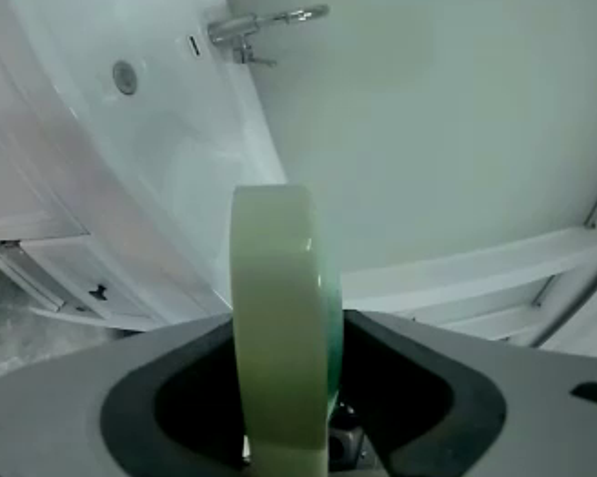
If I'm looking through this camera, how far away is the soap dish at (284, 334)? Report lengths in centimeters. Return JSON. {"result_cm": 7.8}
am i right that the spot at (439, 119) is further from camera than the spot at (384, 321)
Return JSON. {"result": true}
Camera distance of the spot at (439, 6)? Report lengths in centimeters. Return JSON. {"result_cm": 54.1}
